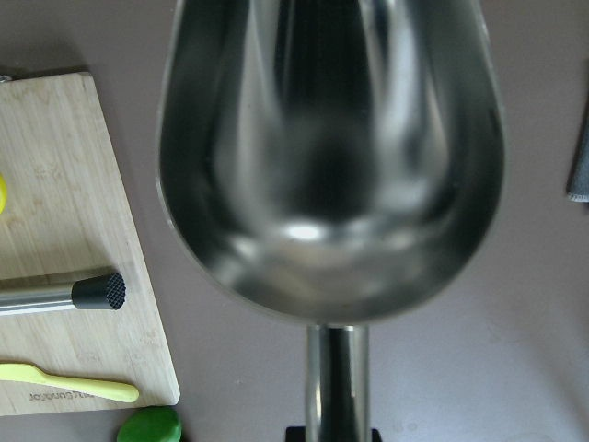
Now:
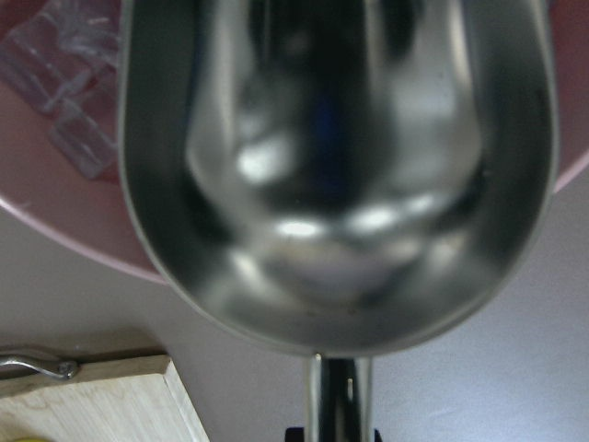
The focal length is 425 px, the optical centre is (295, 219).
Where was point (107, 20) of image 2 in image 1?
out of view
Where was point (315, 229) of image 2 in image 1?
moved
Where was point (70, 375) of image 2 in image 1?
[6, 78]
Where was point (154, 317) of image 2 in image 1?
[80, 30]
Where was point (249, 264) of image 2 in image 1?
moved
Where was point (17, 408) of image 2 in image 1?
out of view
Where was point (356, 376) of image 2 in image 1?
on the gripper
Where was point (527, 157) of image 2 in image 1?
moved
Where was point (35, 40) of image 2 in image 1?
out of view
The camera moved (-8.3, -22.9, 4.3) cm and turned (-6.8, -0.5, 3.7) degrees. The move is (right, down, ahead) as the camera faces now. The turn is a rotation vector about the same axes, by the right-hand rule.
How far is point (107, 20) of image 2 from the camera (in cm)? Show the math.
Match in image 1: out of view, so can't triangulate
Estimated depth ≈ 13.3 cm
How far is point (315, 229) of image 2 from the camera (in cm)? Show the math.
Match in image 1: it moved, so can't triangulate
Estimated depth ≈ 11.3 cm
